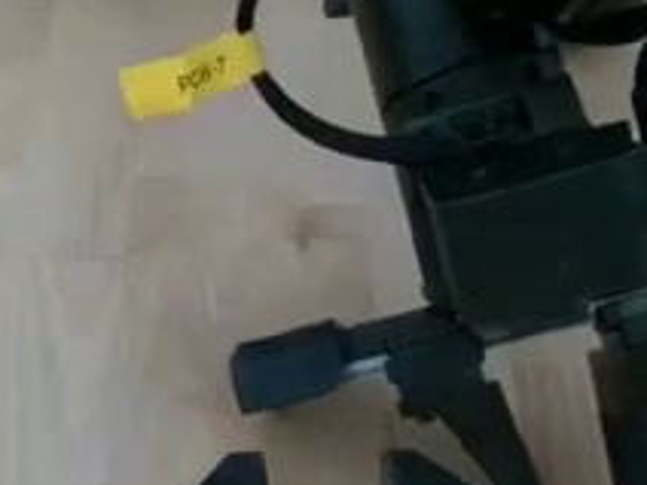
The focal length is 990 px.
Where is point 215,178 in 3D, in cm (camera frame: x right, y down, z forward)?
(-4.5, -2.6, 40.2)

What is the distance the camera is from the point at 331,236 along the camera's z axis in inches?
15.28

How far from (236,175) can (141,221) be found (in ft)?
0.15

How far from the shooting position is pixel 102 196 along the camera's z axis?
0.39 m

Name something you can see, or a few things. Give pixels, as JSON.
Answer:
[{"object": "yellow tag", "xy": [181, 74]}]

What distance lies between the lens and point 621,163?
25.0cm

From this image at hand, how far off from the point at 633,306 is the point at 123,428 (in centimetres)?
16.2

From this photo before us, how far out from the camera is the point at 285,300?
364 mm

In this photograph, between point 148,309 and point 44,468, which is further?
point 148,309

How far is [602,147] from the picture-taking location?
10.03 inches

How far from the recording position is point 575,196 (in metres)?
0.26

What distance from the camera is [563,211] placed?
0.839 ft

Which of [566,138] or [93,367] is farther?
[93,367]

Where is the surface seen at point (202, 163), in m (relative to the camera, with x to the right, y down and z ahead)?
(-0.050, -0.032, 0.406)

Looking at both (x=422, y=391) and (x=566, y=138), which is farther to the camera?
(x=422, y=391)

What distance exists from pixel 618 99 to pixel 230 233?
197 mm

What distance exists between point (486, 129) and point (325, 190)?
0.475 ft

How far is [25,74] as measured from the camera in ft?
1.42
